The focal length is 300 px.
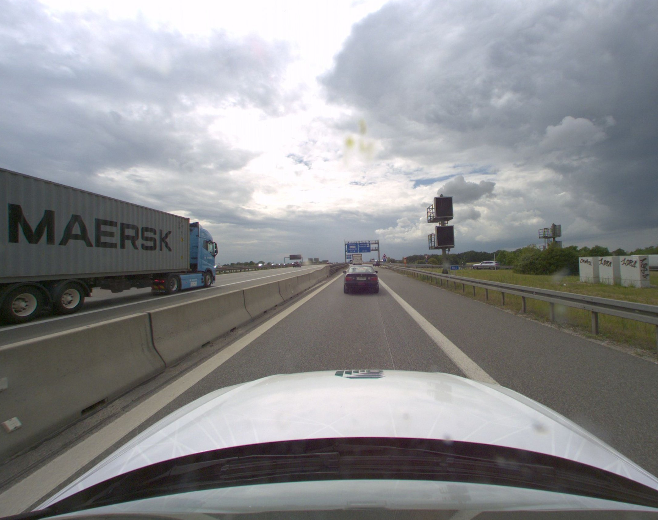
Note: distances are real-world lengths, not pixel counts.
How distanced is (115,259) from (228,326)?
25.7 feet

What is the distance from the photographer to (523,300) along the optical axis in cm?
990

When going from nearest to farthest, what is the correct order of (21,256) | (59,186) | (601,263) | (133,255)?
1. (21,256)
2. (59,186)
3. (133,255)
4. (601,263)

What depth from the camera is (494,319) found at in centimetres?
716

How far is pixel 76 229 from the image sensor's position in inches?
400

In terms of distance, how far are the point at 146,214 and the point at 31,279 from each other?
212 inches

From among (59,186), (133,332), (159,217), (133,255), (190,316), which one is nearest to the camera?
(133,332)

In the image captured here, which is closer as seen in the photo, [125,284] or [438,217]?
[125,284]

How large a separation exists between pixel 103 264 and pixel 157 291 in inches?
135

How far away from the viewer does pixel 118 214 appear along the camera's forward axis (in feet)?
39.7

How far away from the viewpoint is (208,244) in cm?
1907

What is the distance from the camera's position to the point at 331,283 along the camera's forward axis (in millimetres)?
20552

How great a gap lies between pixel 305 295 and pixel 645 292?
15.5 m

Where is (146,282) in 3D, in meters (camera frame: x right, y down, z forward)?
(-7.76, 0.95, 13.63)

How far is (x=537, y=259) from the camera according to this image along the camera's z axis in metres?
31.0

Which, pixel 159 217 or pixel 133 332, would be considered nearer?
pixel 133 332

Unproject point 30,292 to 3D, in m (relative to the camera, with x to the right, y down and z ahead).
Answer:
(-8.05, 0.88, 8.88)

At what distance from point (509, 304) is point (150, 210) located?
593 inches

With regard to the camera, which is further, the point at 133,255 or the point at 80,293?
the point at 133,255

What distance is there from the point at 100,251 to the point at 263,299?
6.34m

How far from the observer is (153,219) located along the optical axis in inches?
553

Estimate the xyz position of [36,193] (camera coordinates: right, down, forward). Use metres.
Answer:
(-8.04, -1.82, 9.03)

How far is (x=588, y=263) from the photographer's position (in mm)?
19037
